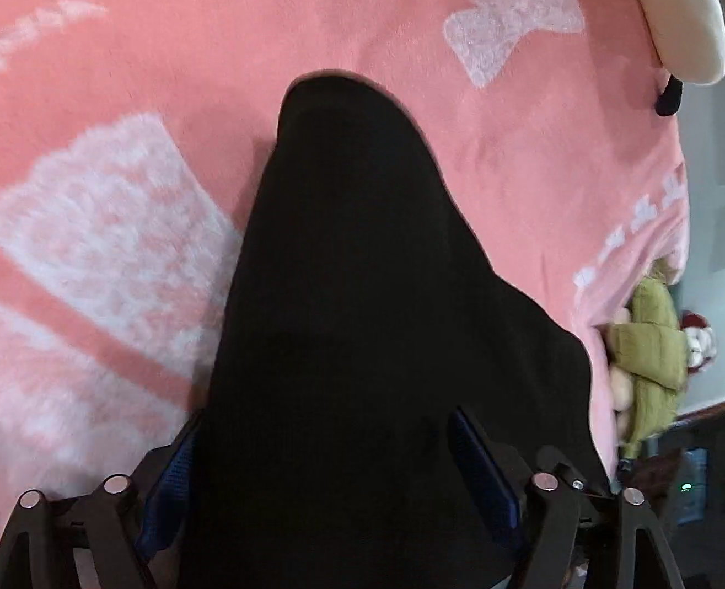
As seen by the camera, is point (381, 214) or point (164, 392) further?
point (381, 214)

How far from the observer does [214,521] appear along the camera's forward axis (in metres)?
0.08

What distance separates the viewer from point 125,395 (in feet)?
0.27

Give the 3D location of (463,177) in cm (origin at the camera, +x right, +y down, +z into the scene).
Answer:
(11.1, -12.8, 34.7)

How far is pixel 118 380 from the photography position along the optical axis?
0.08 m

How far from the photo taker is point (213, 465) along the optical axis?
8.7cm

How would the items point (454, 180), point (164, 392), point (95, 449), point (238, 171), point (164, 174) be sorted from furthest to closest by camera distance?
point (454, 180)
point (238, 171)
point (164, 174)
point (164, 392)
point (95, 449)

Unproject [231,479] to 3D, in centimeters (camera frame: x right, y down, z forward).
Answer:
(-3.8, 5.4, 8.4)

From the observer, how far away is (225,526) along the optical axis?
0.08 meters

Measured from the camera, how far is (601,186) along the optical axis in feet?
1.73

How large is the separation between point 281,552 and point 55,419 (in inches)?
3.04

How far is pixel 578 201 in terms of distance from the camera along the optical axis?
52.0 centimetres

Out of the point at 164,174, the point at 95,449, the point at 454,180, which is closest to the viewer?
the point at 95,449

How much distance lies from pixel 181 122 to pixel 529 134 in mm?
452

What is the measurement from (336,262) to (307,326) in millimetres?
24

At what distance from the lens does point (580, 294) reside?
679 mm

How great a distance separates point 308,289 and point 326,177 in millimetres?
46

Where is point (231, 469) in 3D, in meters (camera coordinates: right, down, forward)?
(-0.038, 0.051, 0.086)

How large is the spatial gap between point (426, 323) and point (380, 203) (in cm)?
5.0

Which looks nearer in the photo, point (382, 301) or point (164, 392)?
point (164, 392)

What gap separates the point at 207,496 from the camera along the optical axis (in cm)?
8.1

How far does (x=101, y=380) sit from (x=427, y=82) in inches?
15.41
